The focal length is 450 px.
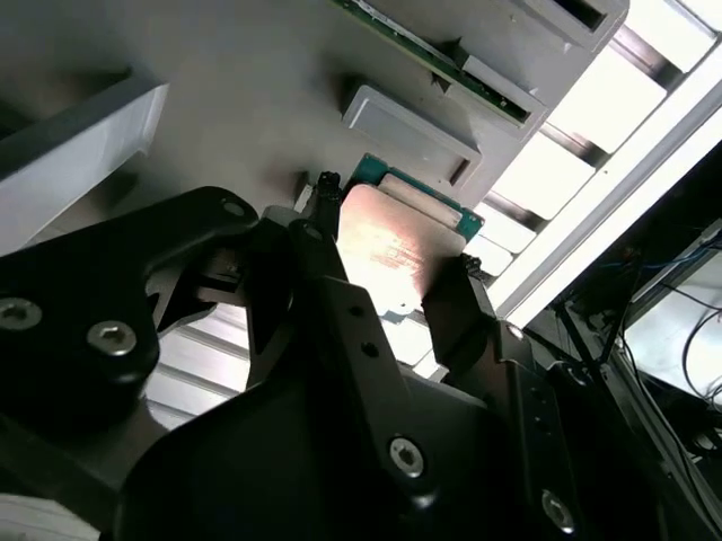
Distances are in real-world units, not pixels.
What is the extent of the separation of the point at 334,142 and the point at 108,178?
0.348ft

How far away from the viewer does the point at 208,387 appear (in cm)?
29.7

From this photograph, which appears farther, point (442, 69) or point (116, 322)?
point (442, 69)

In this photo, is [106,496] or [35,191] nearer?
[106,496]

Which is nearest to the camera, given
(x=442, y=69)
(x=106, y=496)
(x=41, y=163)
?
(x=106, y=496)

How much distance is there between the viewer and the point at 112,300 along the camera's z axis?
70 millimetres

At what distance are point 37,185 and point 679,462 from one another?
1.20 metres

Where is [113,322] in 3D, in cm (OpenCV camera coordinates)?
(-3.7, 0.8, 6.7)

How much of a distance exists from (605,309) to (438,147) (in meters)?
1.26

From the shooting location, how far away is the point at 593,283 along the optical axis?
1216mm

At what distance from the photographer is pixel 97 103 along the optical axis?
0.486 ft

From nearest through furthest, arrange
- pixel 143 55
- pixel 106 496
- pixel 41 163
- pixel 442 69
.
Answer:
1. pixel 106 496
2. pixel 41 163
3. pixel 442 69
4. pixel 143 55

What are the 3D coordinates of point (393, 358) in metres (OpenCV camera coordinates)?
(0.006, 0.016, 0.080)

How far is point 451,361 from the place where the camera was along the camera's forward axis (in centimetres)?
13.2

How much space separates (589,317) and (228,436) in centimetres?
140.1

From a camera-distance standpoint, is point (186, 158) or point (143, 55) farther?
point (186, 158)

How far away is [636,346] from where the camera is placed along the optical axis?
1233 millimetres

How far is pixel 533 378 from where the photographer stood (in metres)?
0.10

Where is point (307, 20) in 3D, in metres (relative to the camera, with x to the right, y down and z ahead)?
(-0.019, -0.092, 0.165)

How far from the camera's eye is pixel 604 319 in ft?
4.17

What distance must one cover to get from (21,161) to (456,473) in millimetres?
123

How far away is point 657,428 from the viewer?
994 millimetres
